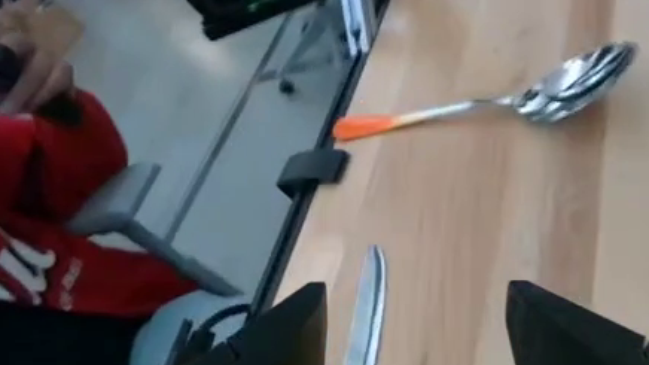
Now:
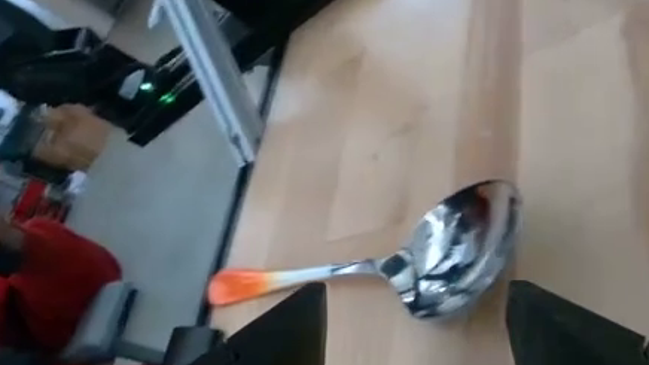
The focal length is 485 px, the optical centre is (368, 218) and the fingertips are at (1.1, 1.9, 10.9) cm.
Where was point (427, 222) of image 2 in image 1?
[560, 67]
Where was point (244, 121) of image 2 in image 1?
[366, 20]
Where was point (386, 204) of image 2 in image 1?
[508, 72]
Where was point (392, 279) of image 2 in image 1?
[521, 106]
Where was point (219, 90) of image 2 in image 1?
out of view
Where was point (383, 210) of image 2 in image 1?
[505, 76]
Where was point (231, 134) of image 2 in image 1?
[353, 28]
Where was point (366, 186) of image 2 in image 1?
[489, 65]
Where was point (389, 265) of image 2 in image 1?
[519, 97]
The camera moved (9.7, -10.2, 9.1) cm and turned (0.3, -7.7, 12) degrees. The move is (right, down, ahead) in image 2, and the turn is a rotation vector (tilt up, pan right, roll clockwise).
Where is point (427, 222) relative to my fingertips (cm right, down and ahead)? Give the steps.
Match in image 1: (560, 67)
Lens distortion: small
Without the rotation = (560, 67) rotated by (-0.3, 7.7, -12) degrees = (601, 15)
Parallax in y = 15 - 222 = -207 px
Pixels from centre = 15 - 218 = -203 px
Depth = (focal length * move down - pixels from centre * move ahead) / parallax = (485 * (-10.2) - (-203) * 9.1) / (-207) = (-4947 - (-1847.3)) / (-207) = -3099.7 / (-207) = 15.0 cm
Right of the camera = (x - centre x) * depth / focal length = (427 - 368) * 15.0 / 485 = 1.8 cm
Down from the camera = (y - centre y) * depth / focal length = (222 - 218) * 15.0 / 485 = 0.1 cm
Offset = (right, down, depth) - fingertips = (1.8, 0.1, 15.0) - (1.1, 1.9, 10.9) = (0.7, -1.8, 4.1) cm
If I closed now, would that point be between the fingertips? no
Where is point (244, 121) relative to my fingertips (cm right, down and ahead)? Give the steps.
Match in image 1: (366, 20)
Lens distortion: small
Without the rotation = (366, 20) rotated by (-0.3, 7.7, -12) degrees = (390, 20)
Parallax in x = 390 - 244 = 146 px
Pixels from centre = 390 - 368 = 22 px
Depth = (focal length * move right - pixels from centre * move ahead) / parallax = (485 * 9.7 - 22 * 9.1) / 146 = (4704.5 - 200.2) / 146 = 4504.3 / 146 = 30.9 cm
Right of the camera = (x - centre x) * depth / focal length = (244 - 368) * 30.9 / 485 = -7.9 cm
Down from the camera = (y - centre y) * depth / focal length = (121 - 218) * 30.9 / 485 = -6.2 cm
Offset = (right, down, depth) - fingertips = (-7.9, -6.2, 30.9) - (1.1, 1.9, 10.9) = (-9.0, -8.1, 20.0) cm
If I closed now, would that point be between the fingertips? no
